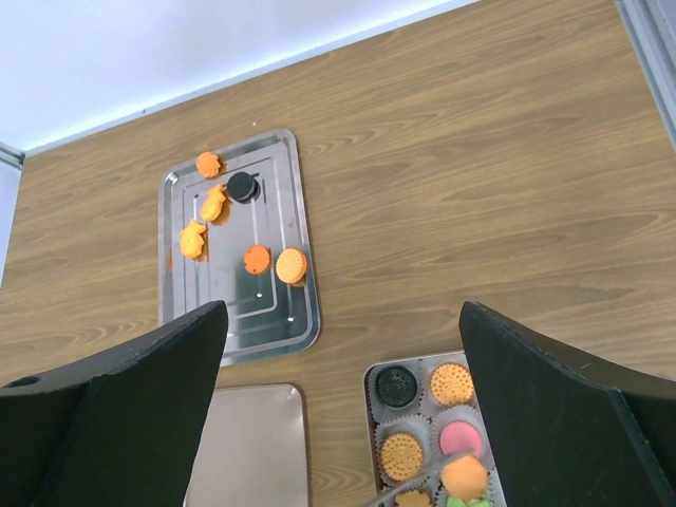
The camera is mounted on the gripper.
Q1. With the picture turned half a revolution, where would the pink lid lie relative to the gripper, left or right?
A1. left

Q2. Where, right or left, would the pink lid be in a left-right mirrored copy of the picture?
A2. left

